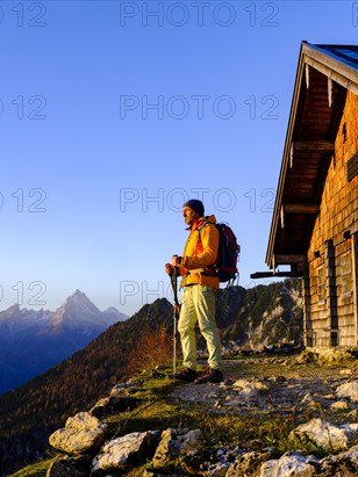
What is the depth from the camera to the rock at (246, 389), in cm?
657.4
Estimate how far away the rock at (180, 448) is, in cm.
379.1
